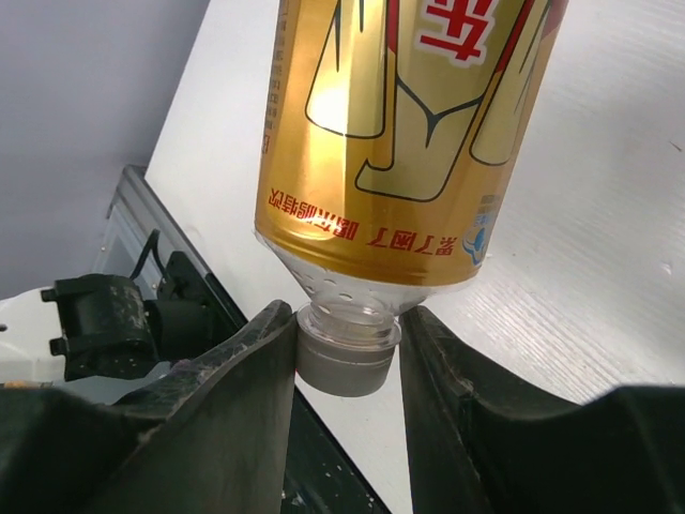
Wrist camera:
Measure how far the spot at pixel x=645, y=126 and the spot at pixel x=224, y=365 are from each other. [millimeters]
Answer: 259 mm.
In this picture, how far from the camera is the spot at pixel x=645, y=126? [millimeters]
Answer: 244 mm.
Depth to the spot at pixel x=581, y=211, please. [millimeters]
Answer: 264 mm.
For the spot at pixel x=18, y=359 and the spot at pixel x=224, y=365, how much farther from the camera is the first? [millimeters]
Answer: 258 mm.
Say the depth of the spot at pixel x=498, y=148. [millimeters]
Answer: 101 mm.
